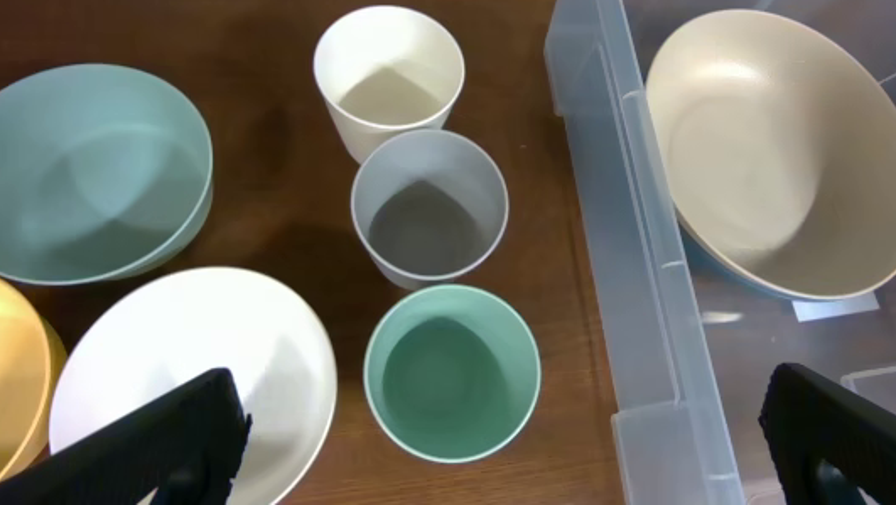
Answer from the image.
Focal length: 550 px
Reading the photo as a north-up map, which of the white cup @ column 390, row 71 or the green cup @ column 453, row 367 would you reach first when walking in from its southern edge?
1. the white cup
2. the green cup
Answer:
2
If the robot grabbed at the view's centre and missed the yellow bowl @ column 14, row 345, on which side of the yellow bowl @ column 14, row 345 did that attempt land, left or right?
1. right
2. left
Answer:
1
